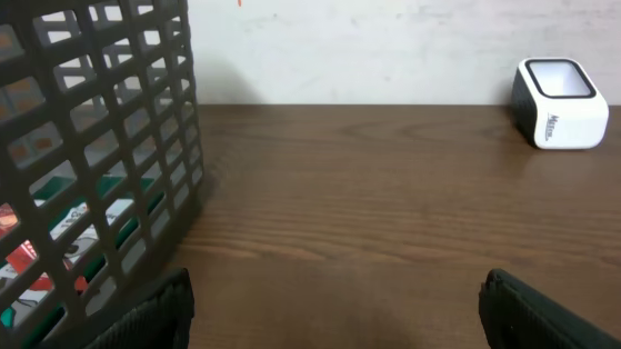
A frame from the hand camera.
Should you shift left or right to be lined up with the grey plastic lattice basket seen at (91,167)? left
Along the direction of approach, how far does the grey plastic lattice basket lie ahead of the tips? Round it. 11 centimetres
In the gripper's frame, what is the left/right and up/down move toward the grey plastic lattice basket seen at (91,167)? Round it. left 14 centimetres, then down 2 centimetres
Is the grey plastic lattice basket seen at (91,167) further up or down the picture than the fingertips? up
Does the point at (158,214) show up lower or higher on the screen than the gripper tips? higher
